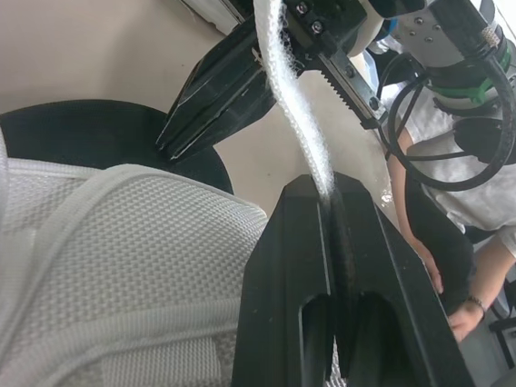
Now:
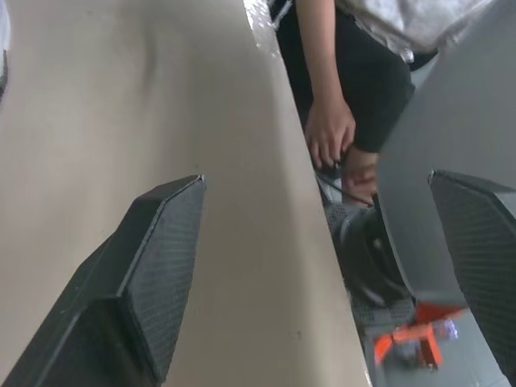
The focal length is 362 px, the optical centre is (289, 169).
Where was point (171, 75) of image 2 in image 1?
hidden
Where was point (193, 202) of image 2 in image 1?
on the gripper
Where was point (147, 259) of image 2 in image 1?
on the gripper
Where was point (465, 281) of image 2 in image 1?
on the gripper
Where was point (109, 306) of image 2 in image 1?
on the gripper
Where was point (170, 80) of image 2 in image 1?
hidden
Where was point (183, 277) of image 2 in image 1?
on the gripper
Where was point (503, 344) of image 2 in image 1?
on the gripper
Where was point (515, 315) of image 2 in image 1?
on the gripper
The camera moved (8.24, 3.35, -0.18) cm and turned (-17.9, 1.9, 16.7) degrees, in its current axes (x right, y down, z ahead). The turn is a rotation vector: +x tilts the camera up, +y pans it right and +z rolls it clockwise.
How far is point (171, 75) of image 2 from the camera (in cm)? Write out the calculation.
Match in image 1: hidden, so can't triangulate
Depth ≈ 21.6 cm
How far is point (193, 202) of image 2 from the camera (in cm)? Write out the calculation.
Match in image 1: it moves with the camera, so can't triangulate
Depth ≈ 8.9 cm
